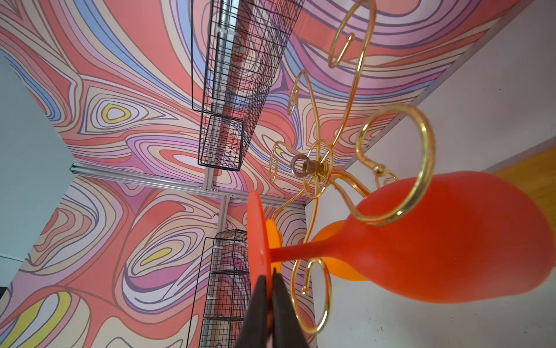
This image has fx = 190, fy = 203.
### How far does the surface at (x=104, y=47) lie from the point of view of this shot?
1. 90 mm 2. 41 mm 3. 196 mm 4. 429 mm
4. 429 mm

### I'm trying to figure out if the surface at (x=234, y=109) or the surface at (x=499, y=129) is closer to the camera. Which?
1. the surface at (x=234, y=109) 2. the surface at (x=499, y=129)
2. the surface at (x=499, y=129)

### Not the pixel distance, the real one: how far is the surface at (x=251, y=81) from the surface at (x=499, y=129)?
1. 288 mm 2. 769 mm 3. 1256 mm 4. 470 mm
4. 470 mm

### From the camera, how far is the surface at (x=82, y=59)?
1. 451 mm 2. 873 mm
1. 451 mm

